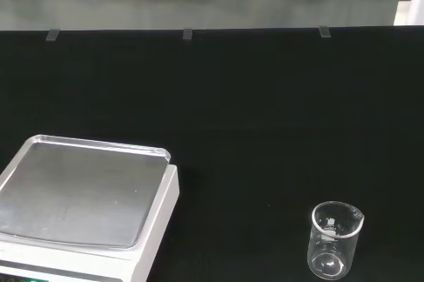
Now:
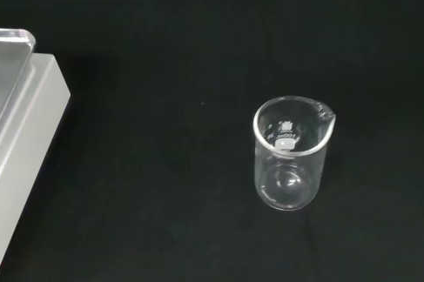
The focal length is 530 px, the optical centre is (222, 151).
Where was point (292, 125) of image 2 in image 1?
[335, 222]
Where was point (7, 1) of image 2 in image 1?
[132, 128]
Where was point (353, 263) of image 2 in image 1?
out of view
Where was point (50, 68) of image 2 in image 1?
[174, 174]
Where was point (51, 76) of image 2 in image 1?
[174, 179]
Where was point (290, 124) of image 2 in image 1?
[333, 220]
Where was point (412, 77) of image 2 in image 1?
[414, 200]
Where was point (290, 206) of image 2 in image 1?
[331, 276]
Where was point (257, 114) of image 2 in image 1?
[314, 210]
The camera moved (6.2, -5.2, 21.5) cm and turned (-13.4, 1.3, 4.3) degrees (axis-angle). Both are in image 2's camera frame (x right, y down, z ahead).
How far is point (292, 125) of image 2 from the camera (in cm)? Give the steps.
Match in image 1: (335, 222)
Lens distortion: small
Corrected for the turn = (335, 222) rotated by (13.4, -1.3, -4.3) degrees = (323, 89)
Parallax in y = 89 - 125 = -36 px
Pixels from centre = 89 - 151 = -62 px
Depth = (focal length * move down - pixels from centre * move ahead) / parallax = (530 * (-5.2) - (-62) * 21.5) / (-36) = (-2756 - (-1333)) / (-36) = -1423 / (-36) = 39.5 cm
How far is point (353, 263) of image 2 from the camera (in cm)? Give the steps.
Match in image 1: out of view, so can't triangulate
Depth ~ 38.0 cm
